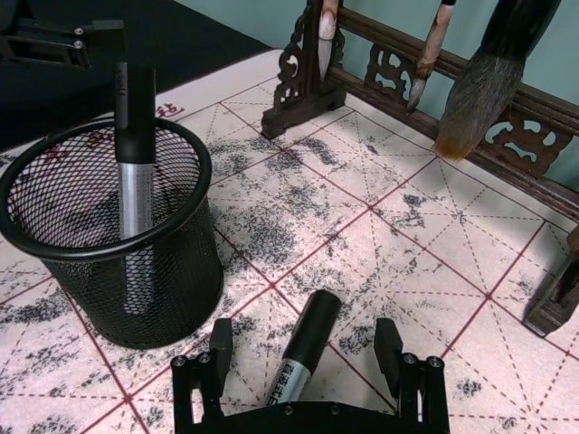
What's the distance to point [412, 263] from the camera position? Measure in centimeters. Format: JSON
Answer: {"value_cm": 24.5}
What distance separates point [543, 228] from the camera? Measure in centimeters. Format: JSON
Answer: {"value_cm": 27.3}
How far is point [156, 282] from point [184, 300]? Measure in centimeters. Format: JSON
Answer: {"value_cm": 2.8}
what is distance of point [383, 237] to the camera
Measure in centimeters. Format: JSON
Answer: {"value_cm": 25.9}
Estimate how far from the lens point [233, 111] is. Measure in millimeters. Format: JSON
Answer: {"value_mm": 357}
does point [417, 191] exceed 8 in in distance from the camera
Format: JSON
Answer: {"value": true}
